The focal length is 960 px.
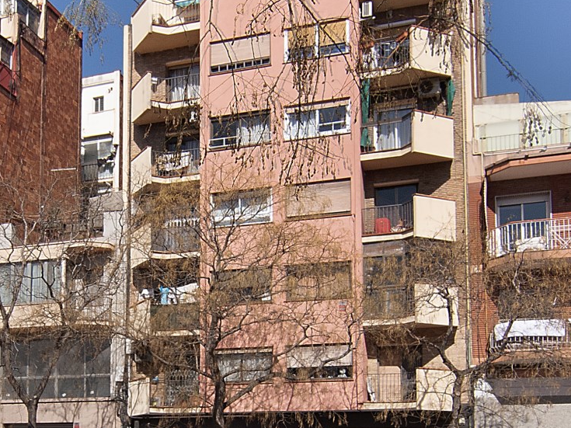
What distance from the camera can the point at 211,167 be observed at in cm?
3198

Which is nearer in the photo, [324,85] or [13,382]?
[324,85]

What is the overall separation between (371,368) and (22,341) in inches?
549

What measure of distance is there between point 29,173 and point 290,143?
128ft

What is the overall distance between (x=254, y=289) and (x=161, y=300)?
515cm

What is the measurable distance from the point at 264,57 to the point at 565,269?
947 inches

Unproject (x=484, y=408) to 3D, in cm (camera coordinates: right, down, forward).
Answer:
(639, 634, 3167)

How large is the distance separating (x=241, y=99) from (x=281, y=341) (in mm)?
24542

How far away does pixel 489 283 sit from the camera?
106ft

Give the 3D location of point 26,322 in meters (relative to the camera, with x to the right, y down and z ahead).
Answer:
(-9.96, 4.16, 36.12)

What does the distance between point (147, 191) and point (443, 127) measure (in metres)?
10.8

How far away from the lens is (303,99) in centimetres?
501

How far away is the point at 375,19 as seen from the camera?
3387cm

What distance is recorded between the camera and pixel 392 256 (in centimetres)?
3206

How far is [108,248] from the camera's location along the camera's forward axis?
1457 inches

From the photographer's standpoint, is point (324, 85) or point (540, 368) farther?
point (540, 368)

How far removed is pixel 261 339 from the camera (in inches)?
1216

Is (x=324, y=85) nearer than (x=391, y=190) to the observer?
Yes

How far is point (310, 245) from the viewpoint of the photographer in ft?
101

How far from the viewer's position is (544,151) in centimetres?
3389

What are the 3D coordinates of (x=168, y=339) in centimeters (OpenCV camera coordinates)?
(-394, 419, 3190)

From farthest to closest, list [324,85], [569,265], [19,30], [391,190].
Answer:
[19,30], [391,190], [569,265], [324,85]

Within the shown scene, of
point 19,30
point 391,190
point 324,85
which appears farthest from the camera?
point 19,30
